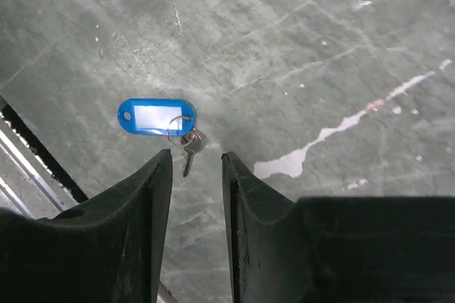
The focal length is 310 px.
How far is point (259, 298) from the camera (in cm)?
6.7
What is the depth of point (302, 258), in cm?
4.0
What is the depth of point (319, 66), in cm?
16.6
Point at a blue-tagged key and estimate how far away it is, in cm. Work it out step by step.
Pixel: (141, 116)
Endpoints: (117, 115), (195, 118)
Size in pixels = sqrt((195 - 117)^2 + (118 - 115)^2) = 78 px
Physical size: about 5.0 cm
Depth = focal length * physical size / size in pixels = 310 * 5.0 / 78 = 19.9 cm
